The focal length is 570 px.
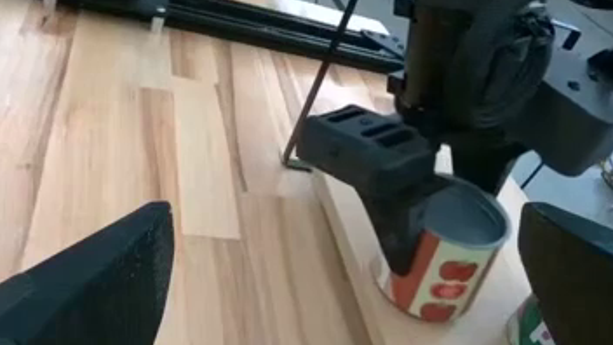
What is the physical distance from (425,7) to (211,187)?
0.754 ft

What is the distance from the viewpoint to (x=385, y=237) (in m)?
0.307

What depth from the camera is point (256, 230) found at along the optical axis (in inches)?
16.26

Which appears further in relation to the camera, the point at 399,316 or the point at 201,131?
the point at 201,131

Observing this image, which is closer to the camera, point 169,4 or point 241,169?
point 241,169

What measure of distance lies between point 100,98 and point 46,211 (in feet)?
0.465

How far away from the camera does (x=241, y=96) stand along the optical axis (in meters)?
0.547

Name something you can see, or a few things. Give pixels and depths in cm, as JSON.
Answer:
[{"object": "tomato label", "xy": [450, 265], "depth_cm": 30.7}]

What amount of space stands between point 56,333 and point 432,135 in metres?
0.232

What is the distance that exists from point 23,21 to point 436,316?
448 mm

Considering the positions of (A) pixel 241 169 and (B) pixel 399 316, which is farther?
(A) pixel 241 169

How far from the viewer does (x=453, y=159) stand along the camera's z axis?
1.115 ft

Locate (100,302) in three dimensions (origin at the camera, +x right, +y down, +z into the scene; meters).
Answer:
(-0.028, 0.017, 0.077)

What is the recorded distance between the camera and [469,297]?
33.0cm

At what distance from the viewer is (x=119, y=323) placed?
0.274 feet

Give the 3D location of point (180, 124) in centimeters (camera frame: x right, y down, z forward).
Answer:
(-10.8, -4.1, 48.0)

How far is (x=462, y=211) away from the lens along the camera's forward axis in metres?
0.320

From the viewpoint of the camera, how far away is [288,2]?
780mm
